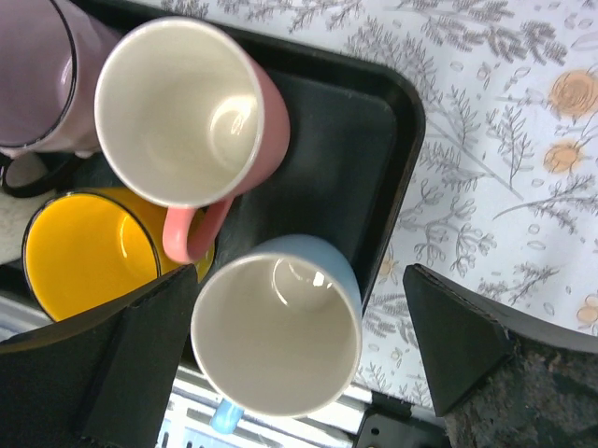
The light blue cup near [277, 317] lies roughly 10.5 cm from the fingertips.
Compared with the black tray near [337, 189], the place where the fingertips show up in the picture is lower.
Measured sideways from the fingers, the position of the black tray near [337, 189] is 2.5 cm to the right.
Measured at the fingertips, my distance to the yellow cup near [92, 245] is 18.2 cm.
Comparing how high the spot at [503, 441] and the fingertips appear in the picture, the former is lower.
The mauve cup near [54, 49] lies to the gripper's left.
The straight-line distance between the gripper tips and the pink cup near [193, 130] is 14.1 cm.
